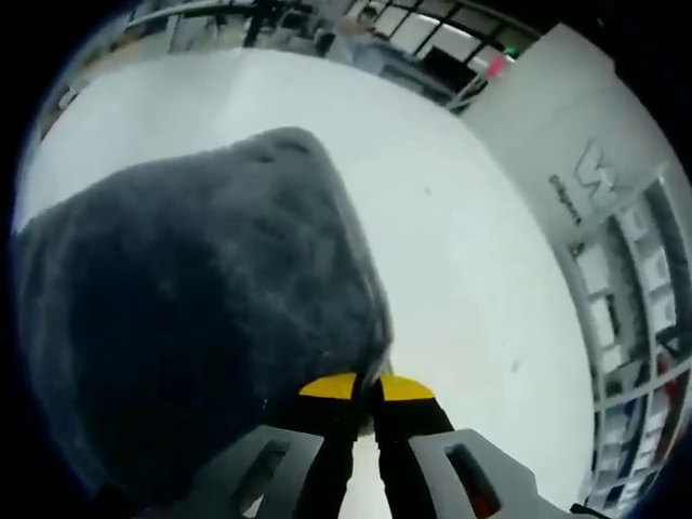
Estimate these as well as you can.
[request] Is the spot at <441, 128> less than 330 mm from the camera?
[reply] No.
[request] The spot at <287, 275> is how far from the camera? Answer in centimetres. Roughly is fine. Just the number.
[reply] 12
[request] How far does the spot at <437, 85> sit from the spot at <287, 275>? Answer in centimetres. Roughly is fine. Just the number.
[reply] 278
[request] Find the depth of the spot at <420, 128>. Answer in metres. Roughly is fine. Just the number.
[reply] 0.38
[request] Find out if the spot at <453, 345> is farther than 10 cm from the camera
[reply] Yes.
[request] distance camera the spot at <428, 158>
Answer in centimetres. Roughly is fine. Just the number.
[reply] 31
